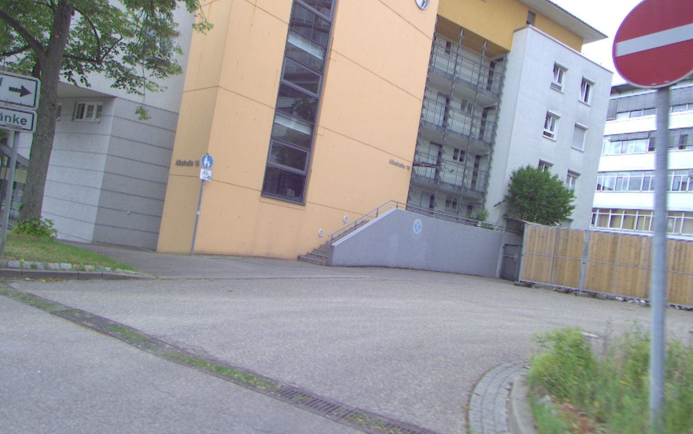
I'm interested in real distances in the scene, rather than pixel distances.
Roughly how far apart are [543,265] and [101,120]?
53.5ft

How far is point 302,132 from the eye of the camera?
1720cm

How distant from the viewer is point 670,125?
3.04 m

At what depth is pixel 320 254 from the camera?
57.3ft

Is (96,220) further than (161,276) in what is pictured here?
Yes

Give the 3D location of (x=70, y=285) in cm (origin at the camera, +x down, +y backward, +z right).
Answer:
(103, -740, -434)

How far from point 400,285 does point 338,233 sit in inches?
238

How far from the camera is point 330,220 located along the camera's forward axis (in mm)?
18217

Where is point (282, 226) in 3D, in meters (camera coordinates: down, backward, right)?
(0.34, -16.58, -2.24)

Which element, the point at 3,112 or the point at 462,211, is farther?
the point at 462,211

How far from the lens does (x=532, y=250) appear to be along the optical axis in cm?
1718

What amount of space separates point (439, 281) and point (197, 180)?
8.14 m

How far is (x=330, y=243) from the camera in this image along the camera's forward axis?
18.0m

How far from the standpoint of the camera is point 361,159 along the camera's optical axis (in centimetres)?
1922

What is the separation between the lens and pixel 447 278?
16.9 meters

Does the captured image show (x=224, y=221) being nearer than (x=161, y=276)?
No

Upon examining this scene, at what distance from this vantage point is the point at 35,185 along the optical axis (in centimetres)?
1010

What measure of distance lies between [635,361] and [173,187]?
14.1 meters

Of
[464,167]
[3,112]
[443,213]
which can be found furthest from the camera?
[464,167]

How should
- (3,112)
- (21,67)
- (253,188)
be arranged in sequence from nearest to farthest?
(3,112) → (21,67) → (253,188)

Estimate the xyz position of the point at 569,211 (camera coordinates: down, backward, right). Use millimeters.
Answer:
(-242, -24663, 11390)

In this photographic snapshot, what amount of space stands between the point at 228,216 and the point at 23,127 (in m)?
7.55

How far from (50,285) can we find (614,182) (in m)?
56.6
